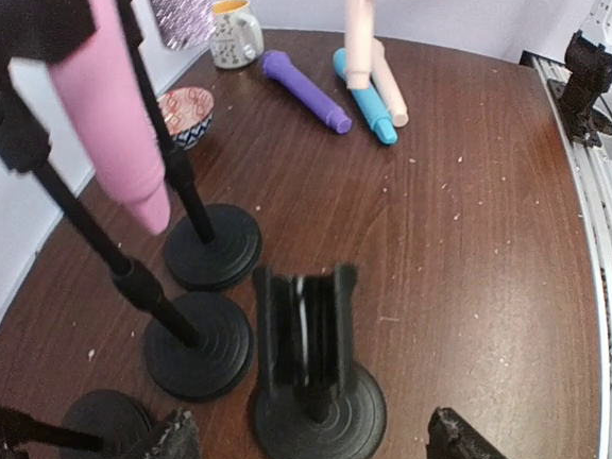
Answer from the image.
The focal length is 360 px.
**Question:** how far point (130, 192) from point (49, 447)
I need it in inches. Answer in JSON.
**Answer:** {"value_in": 12.7}

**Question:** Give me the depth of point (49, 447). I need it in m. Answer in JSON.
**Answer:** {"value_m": 0.256}

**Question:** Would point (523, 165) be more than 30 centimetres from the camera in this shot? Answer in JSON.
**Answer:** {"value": true}

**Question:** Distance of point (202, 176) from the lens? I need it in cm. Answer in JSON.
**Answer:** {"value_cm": 45.8}

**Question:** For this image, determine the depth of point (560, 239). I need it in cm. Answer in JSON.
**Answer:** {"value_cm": 35.9}

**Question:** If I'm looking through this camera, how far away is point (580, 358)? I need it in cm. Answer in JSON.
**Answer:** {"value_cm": 27.4}

